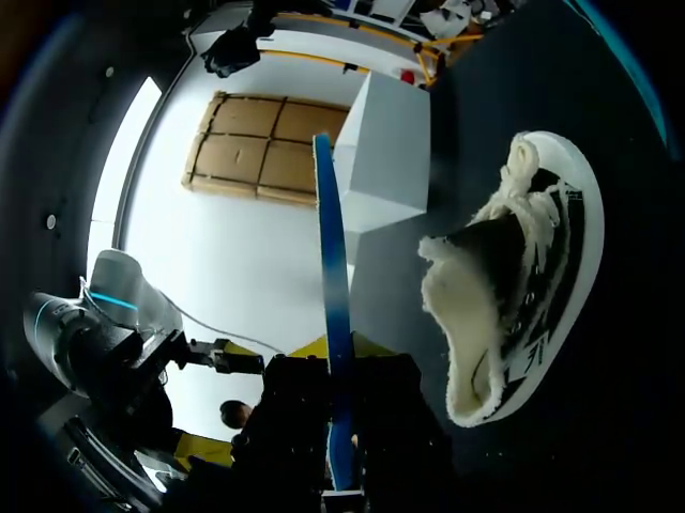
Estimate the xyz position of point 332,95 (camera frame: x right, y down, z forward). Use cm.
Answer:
(-9.3, -125.6, 147.6)

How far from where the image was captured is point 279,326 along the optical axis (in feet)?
4.92

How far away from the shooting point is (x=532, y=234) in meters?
0.09

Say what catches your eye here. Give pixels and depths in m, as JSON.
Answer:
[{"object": "insole", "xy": [326, 246], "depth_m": 0.088}]

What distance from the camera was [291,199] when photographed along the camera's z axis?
1.38m

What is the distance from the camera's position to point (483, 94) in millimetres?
223

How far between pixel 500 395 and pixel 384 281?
15.28 inches

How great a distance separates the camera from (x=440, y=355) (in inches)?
10.21

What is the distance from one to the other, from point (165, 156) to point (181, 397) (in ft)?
6.58

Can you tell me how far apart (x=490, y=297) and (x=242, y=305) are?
158.9 cm

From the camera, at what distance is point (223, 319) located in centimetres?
139.9

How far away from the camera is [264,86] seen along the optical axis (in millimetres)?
1402

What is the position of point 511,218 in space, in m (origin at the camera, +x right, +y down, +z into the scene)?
(0.101, -0.022, 0.109)

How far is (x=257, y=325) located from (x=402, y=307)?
1.35 metres

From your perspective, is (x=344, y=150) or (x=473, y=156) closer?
(x=473, y=156)

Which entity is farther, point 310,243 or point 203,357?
point 310,243

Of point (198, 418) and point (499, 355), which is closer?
point (499, 355)

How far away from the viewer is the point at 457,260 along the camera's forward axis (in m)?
0.09
